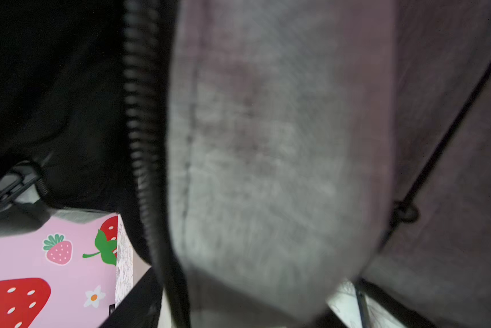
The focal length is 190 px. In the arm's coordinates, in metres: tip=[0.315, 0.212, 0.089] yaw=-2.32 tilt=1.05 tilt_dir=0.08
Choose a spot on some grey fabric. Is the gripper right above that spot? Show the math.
Grey fabric: pixel (435, 267)
Where the gripper would land: (283, 261)
Offset right in the picture: about 0.069 m
Offset up in the picture: about 0.012 m (measured parallel to the ground, though from here the point appears below the landing spot)
Picture right, in the arm's axes = (cos(yaw), sin(yaw)) = (cos(-2.32), sin(-2.32)) = (-0.681, -0.732)
Picture up, in the arm's axes = (-sin(yaw), cos(yaw)) = (0.732, -0.681)
Move = offset right * picture right + offset up * picture up = 0.069 * (-0.681, -0.732) + 0.012 * (0.732, -0.681) = (-0.038, -0.059) m
Target = tip + move = (0.315, 0.212) + (-0.038, -0.059) = (0.277, 0.153) m
Length of the move = sqrt((-0.038)^2 + (-0.059)^2) = 0.070 m
Lined up (within 0.02 m)? 0.070 >= 0.02, so no
